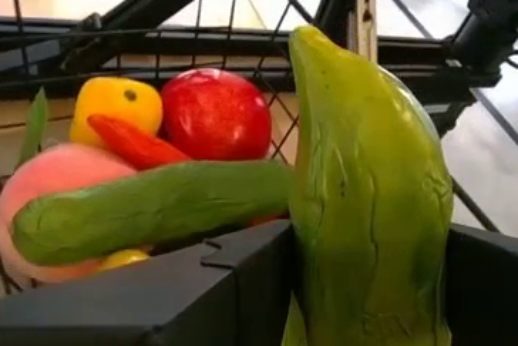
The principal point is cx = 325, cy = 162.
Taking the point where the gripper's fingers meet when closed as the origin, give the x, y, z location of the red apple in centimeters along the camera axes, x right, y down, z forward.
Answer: (-7.8, -4.9, 17.4)
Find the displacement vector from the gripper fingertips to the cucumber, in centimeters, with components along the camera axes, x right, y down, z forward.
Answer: (-8.8, 0.1, 9.8)
